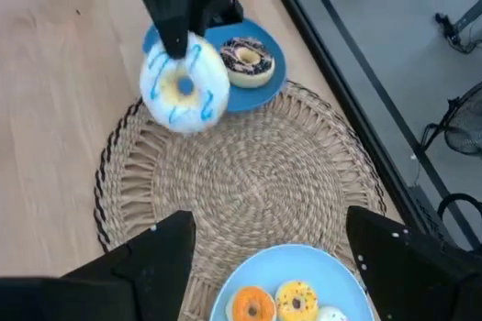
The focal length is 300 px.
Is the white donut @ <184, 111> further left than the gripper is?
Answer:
yes
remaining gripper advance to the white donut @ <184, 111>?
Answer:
16.6 cm
